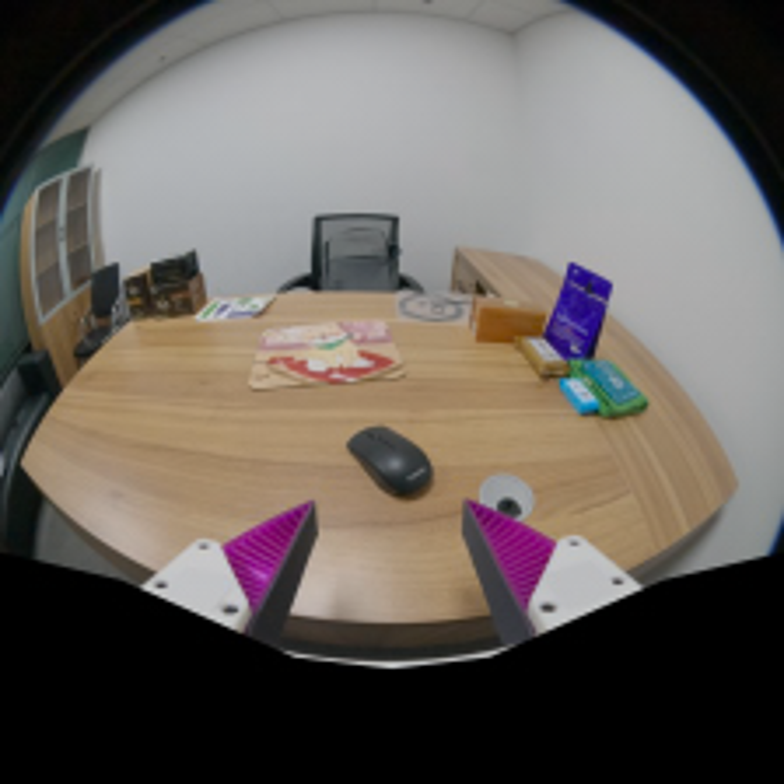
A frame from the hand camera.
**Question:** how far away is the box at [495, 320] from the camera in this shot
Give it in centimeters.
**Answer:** Depth: 57.9 cm.

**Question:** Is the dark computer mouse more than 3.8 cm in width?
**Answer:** yes

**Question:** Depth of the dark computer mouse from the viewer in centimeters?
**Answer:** Roughly 31.8 cm from the viewpoint.

